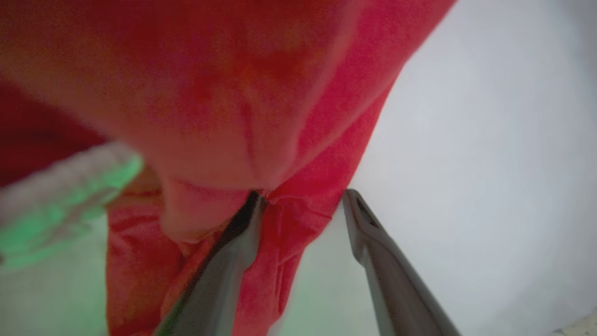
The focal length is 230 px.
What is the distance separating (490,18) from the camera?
0.298ft

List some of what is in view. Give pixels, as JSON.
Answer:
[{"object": "red clothing", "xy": [261, 94]}]
